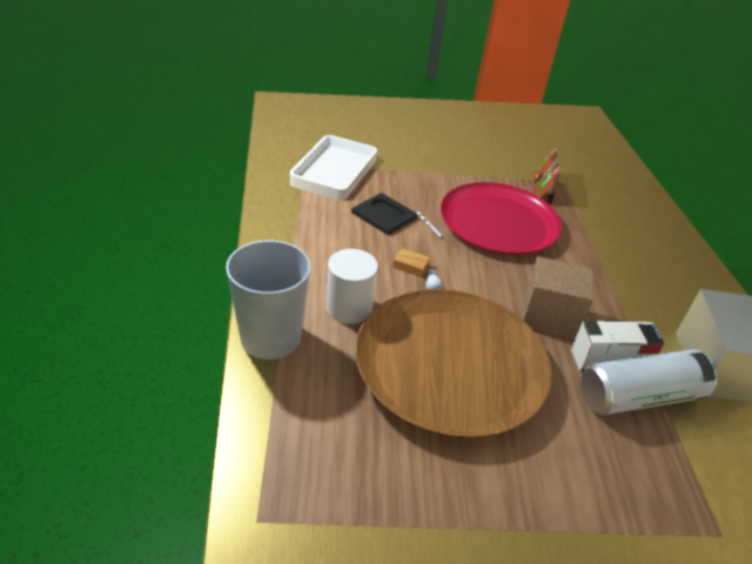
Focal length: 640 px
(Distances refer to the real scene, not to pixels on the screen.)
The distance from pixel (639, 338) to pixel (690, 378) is 6.5 cm.
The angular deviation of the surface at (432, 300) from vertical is 50°.
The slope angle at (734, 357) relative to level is 88°.
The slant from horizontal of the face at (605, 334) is 0°.
